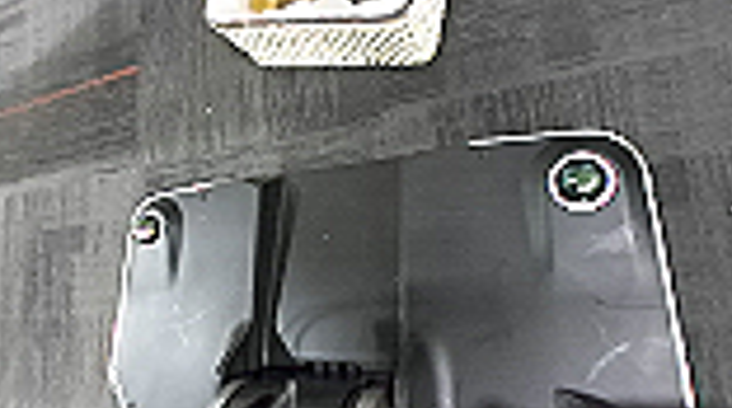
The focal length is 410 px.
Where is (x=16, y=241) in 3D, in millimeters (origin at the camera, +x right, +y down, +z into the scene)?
(-978, 105, 1120)

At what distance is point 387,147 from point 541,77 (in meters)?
0.279

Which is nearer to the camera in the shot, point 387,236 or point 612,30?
point 387,236

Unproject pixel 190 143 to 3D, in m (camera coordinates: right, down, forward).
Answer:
(-0.399, -0.138, 0.923)

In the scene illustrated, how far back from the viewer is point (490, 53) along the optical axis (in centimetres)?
69.9

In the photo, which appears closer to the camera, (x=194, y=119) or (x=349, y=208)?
(x=349, y=208)

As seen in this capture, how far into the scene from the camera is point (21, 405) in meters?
1.046

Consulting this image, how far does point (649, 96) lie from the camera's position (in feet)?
1.990

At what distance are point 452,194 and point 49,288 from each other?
113.5 centimetres

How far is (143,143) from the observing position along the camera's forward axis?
0.977m

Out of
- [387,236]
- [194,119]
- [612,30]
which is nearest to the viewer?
[387,236]

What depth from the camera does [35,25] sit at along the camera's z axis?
3.891 feet

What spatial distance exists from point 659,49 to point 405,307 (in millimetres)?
541

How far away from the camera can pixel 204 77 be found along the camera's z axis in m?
0.927

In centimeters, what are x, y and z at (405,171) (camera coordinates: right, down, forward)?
(4.5, -3.7, 46.4)

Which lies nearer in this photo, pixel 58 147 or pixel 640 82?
pixel 640 82

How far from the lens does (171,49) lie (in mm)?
973

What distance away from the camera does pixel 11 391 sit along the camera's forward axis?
1064 millimetres

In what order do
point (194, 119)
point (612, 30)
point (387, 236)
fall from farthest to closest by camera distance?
point (194, 119) > point (612, 30) > point (387, 236)

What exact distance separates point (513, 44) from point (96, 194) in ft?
3.329

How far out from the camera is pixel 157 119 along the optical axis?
96.7 cm

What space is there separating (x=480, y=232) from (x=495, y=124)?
332 millimetres

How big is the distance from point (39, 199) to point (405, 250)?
114.0cm
